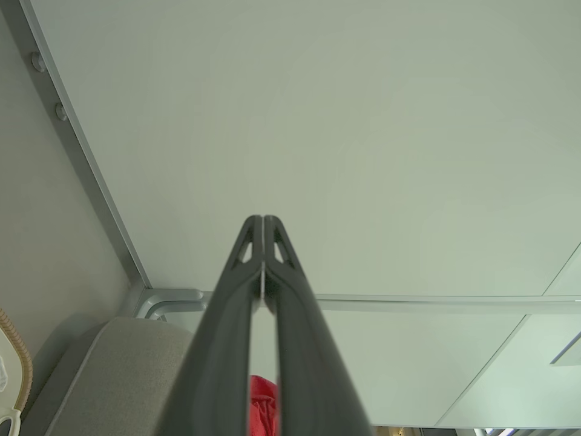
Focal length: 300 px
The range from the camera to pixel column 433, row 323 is 0.950 m.
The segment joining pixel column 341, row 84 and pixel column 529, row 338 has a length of 1.017 m.
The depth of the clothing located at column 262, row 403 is 0.598 m.
